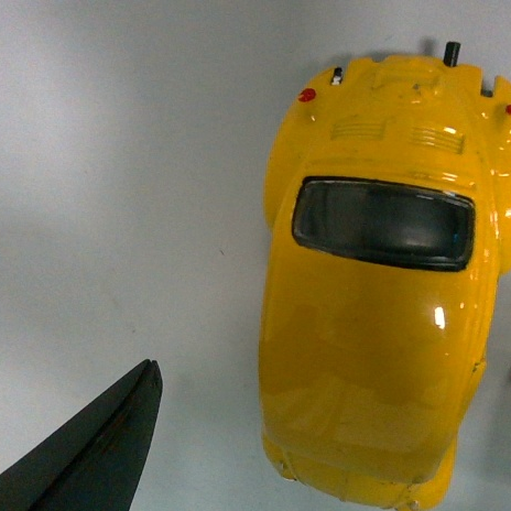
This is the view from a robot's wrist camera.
How far away does the yellow beetle toy sit from the point where this was shot, in cm? A rough figure will do. Reply in plain English.
It's about 6 cm away.

How long is the yellow beetle toy, measured along its longest visible side, in cm? A rough figure will do. Reply in plain English.
around 9 cm

Edge to edge, how wide is the yellow beetle toy, in cm? A rough figure will do. Reply in plain English.
Maybe 4 cm.

